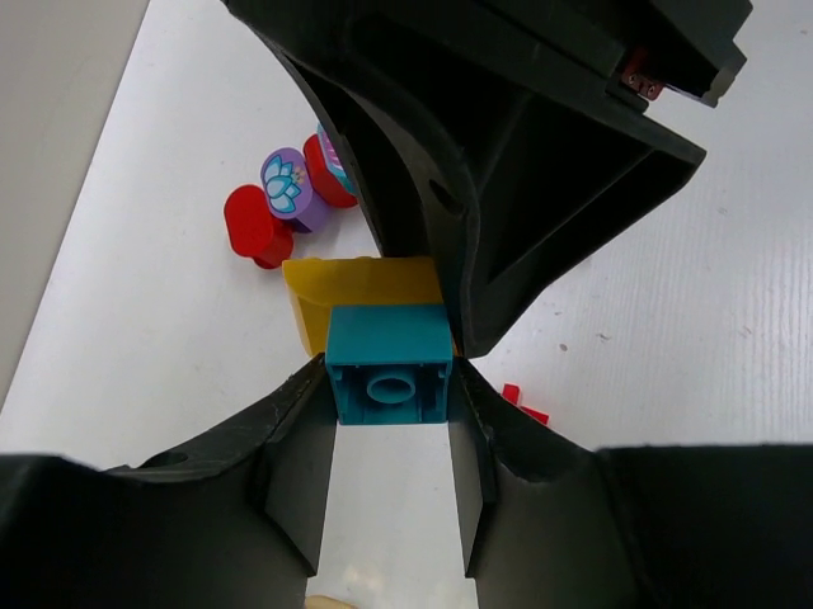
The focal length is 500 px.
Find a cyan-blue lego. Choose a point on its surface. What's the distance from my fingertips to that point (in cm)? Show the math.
Where the fingertips would meet: pixel (390, 366), depth ≈ 14.9 cm
Cyan-blue lego: pixel (388, 354), depth ≈ 12.2 cm
Forward = object depth - fingertip depth = 12.2 - 14.9 = -2.7 cm
Right of the fingertips ≈ 0.0 cm
Down from the fingertips ≈ -0.6 cm
Straight-line distance = √(forward² + right² + down²) = √((-2.7)² + 0.0² + (-0.6)²) = 2.8 cm
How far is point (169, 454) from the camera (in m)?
0.078
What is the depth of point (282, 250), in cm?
39.0
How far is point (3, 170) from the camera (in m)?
0.437
